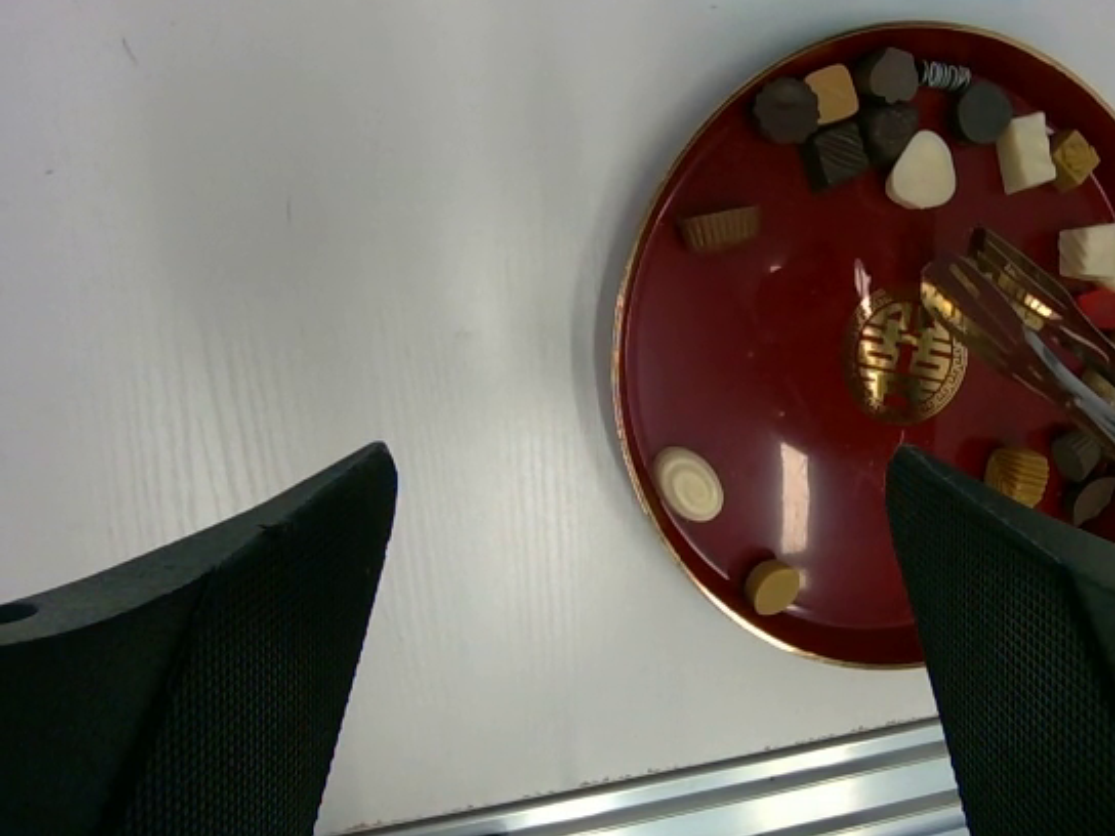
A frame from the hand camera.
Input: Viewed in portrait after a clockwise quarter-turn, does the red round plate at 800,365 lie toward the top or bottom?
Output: bottom
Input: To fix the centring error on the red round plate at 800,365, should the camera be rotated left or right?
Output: right
